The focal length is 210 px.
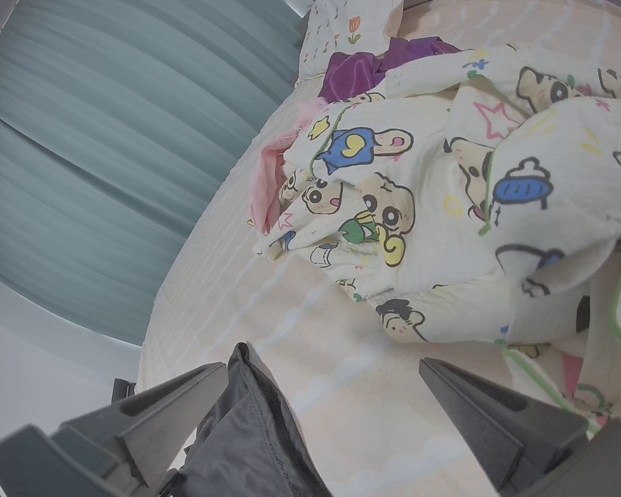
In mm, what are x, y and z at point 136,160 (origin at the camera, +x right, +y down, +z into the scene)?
(-1119, -574, 1075)

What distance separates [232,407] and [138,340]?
262.2cm

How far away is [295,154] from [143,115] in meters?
1.471

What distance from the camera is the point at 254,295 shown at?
11.11 inches

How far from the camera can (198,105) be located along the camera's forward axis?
1.045 meters

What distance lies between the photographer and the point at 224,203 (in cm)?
73.5

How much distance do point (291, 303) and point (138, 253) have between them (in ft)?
5.861

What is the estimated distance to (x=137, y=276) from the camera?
1490mm

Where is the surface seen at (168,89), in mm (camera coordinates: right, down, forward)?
(-832, -937, 929)

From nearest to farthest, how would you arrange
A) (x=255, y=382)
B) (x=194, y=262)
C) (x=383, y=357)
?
1. (x=383, y=357)
2. (x=255, y=382)
3. (x=194, y=262)

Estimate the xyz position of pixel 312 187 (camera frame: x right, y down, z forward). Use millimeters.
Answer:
(1, -48, 164)

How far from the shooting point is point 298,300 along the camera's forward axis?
0.697 ft

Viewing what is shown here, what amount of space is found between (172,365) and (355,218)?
0.590 metres

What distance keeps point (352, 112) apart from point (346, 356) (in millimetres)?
172

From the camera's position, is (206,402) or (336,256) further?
(336,256)

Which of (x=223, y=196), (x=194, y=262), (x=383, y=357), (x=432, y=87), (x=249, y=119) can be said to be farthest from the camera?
(x=249, y=119)

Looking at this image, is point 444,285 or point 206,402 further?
point 444,285

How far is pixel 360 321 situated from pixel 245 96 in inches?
57.08

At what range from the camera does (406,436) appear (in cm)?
9.0

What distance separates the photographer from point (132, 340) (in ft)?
5.966

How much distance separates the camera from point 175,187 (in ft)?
4.146

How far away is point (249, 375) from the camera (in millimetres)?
193
